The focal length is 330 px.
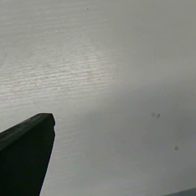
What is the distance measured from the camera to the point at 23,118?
13.26 inches

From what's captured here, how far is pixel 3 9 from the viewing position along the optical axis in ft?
1.097

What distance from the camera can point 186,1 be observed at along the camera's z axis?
0.325 metres

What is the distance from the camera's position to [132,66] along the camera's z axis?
33.0 centimetres

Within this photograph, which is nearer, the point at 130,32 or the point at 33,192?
the point at 33,192

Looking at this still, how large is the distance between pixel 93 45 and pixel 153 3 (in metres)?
0.074

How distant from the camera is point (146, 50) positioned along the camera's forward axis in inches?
12.95

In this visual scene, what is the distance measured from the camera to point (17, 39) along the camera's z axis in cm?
33.5

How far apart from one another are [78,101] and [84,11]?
0.090 meters

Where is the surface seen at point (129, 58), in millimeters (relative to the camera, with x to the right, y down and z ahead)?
(32, -39, 330)

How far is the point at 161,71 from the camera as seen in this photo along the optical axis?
0.329 meters

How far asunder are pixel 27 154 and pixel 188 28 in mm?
249

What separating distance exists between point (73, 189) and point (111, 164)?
0.045 meters

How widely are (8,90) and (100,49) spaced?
0.097 meters

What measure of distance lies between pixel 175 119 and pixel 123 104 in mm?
55

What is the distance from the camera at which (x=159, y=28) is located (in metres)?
0.328

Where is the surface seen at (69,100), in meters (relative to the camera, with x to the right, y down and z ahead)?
(-0.027, 0.002, 0.334)

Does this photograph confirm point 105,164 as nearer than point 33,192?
No

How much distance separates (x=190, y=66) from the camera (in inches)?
12.89

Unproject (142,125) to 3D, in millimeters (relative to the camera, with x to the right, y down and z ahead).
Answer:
(46, 27, 332)
